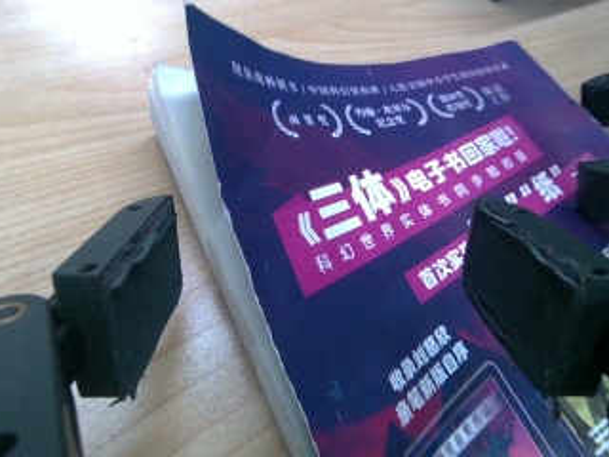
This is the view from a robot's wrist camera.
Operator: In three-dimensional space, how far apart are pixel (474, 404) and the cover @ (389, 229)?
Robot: 5.5cm
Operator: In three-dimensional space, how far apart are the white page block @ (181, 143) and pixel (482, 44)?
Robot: 18.0cm
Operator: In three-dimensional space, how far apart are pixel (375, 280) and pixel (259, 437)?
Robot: 5.2cm
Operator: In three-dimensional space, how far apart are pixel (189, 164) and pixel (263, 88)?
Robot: 3.7cm
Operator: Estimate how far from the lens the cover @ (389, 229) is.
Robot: 13.3cm
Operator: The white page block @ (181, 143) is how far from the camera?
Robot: 11.7cm
